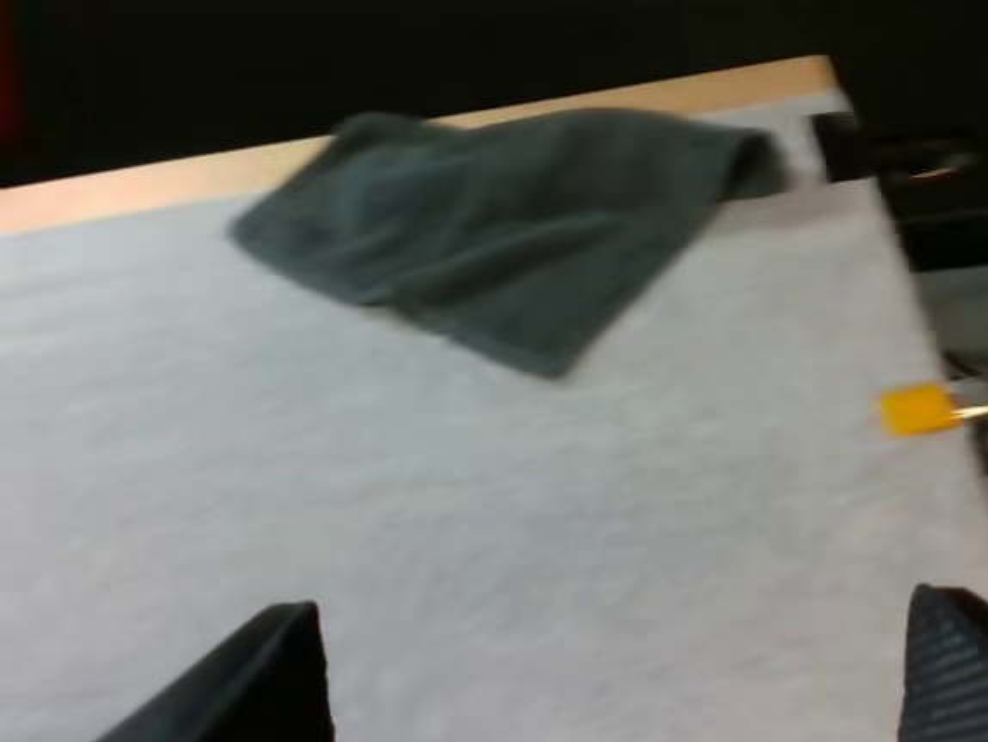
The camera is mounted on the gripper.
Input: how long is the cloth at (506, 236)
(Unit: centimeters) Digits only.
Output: 30.1
